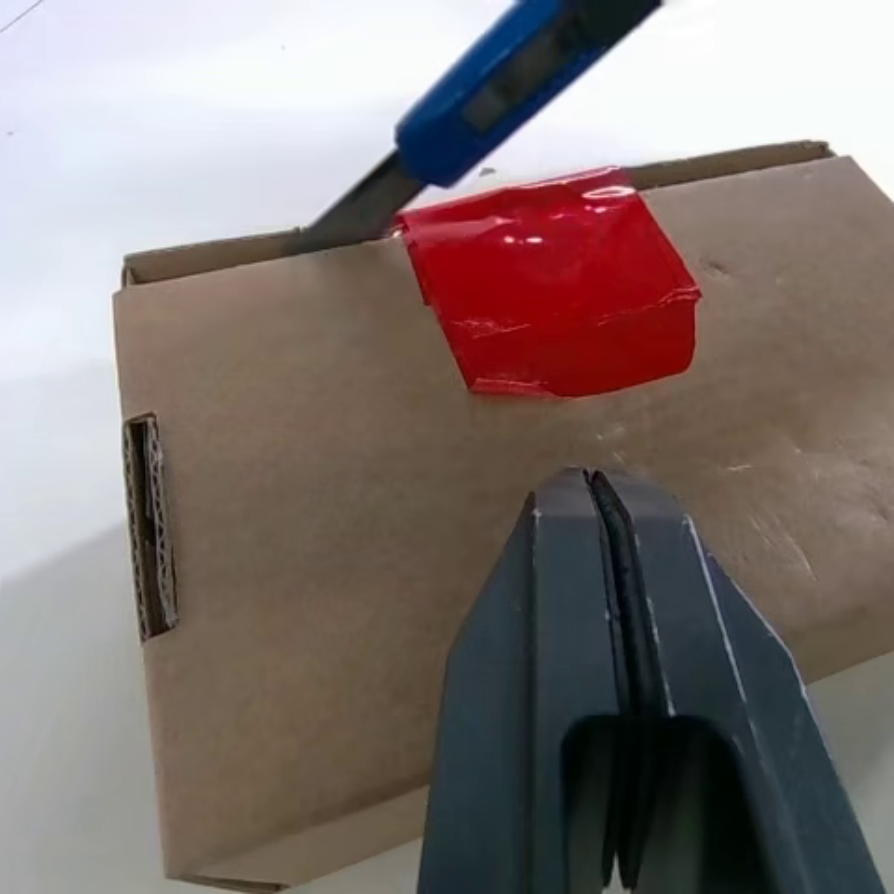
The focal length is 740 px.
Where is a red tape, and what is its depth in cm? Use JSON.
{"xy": [561, 293], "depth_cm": 12.7}
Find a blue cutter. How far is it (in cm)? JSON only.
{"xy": [544, 41], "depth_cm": 10.8}
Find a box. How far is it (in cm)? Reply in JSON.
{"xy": [880, 460], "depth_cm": 11.7}
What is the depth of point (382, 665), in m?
0.092
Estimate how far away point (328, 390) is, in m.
0.117
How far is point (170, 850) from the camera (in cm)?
8.1
